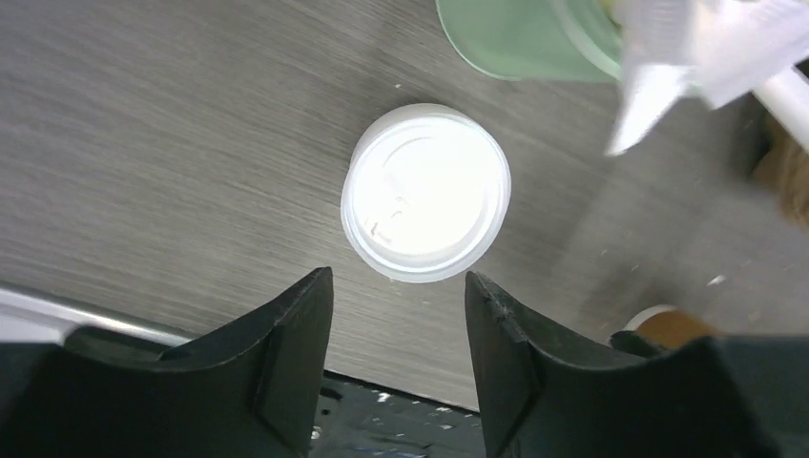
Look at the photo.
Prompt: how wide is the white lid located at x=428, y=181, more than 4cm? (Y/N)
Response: Y.

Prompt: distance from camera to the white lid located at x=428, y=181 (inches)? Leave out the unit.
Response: 9.0

